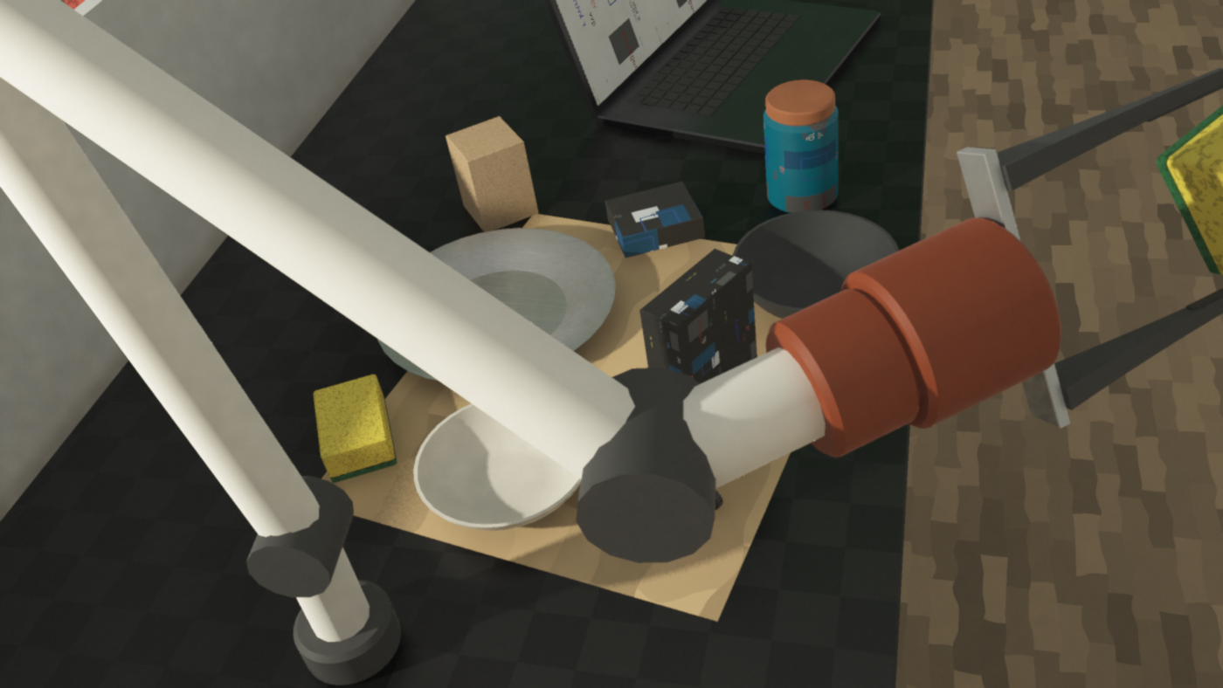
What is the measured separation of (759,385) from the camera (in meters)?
0.453

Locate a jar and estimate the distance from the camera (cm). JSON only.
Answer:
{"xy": [801, 146], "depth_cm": 110.3}

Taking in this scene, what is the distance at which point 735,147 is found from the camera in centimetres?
127.0

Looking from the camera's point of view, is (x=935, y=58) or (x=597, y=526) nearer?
(x=597, y=526)

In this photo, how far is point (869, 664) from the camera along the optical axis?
76.4 cm

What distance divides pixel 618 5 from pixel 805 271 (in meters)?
0.479

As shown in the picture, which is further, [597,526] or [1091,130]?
[1091,130]

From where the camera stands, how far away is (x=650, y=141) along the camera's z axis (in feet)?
4.299

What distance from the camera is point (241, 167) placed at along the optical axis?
457mm

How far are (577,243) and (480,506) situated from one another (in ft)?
1.099

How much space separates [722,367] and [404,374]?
0.339 metres

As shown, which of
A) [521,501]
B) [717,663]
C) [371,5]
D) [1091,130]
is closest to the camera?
[1091,130]

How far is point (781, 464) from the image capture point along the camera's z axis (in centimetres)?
90.9

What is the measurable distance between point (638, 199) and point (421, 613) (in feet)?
1.680

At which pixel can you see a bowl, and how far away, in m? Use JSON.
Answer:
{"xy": [487, 474], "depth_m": 0.937}

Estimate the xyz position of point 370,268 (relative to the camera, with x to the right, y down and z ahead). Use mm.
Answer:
(-96, -30, 451)

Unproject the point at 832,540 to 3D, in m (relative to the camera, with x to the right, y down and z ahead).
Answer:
(0.165, 0.147, 0.845)

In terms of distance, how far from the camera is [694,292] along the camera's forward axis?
0.817 metres

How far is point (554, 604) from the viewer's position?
0.835m
